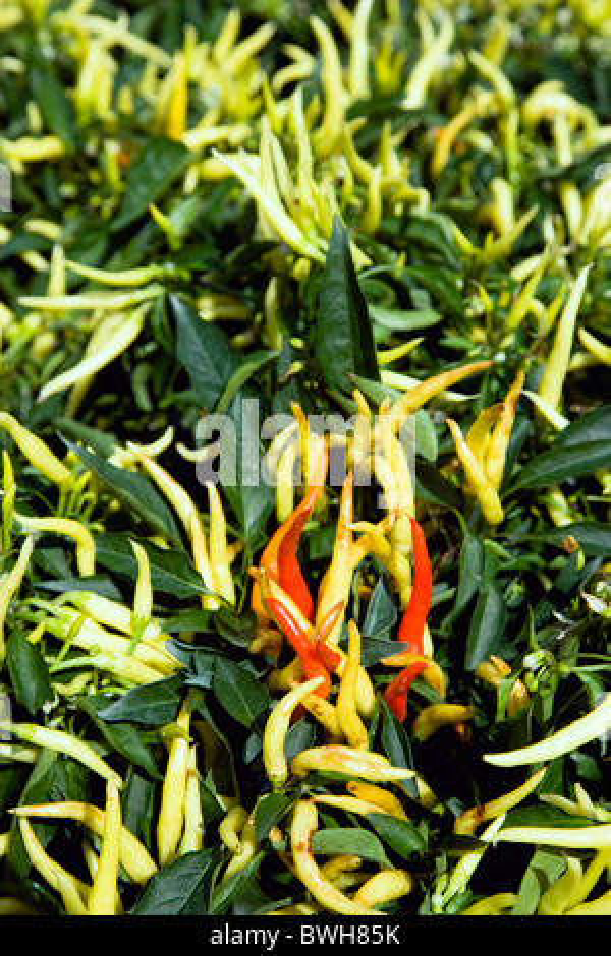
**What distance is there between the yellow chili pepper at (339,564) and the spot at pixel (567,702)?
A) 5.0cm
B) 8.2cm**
B

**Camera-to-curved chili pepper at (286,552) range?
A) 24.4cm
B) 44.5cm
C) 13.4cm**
B

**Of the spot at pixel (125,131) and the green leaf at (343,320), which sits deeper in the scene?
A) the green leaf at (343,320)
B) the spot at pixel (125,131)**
B

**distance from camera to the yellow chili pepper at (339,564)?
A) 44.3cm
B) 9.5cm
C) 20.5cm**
A

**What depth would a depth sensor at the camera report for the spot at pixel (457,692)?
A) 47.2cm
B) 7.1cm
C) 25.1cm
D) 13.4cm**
A

